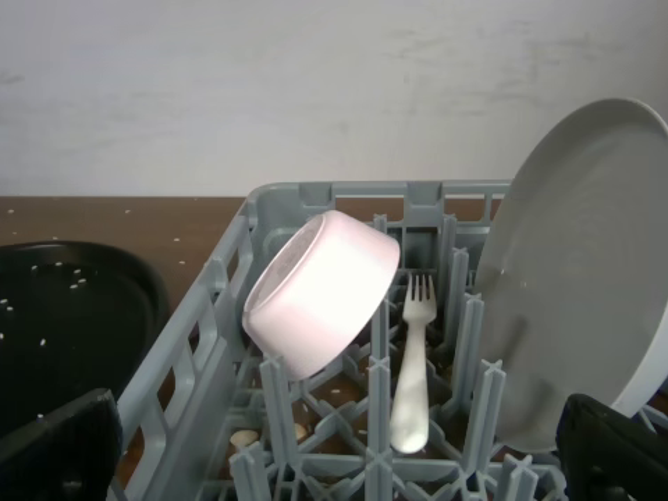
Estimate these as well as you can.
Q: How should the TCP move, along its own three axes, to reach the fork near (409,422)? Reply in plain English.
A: The gripper-frame move from the fingertips to the fork near (409,422) is 4.3 centimeters right, 12.5 centimeters down and 12.1 centimeters forward.
